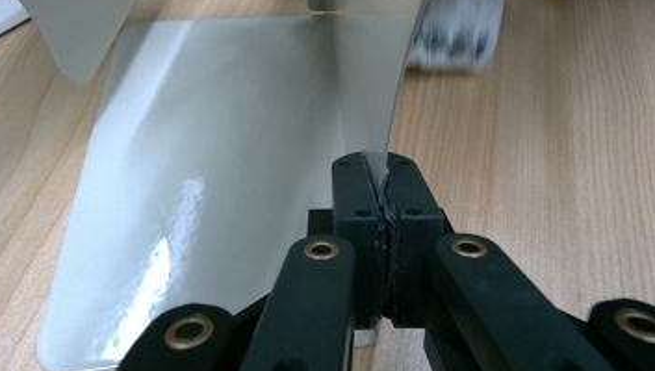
Looking at this photo, is the spot at pixel (462, 331) farther from the camera than the spot at pixel (572, 253)? Return a boolean. -> false
Looking at this photo, is the spot at pixel (446, 331) farther from the camera than the spot at pixel (616, 23)? Return a boolean. -> false
Looking at this photo, is the spot at pixel (266, 221) farther from the camera than the spot at pixel (214, 88)? Return a boolean. -> false
Distance of the spot at pixel (26, 43) from the lens (inches)? -> 6.6 in
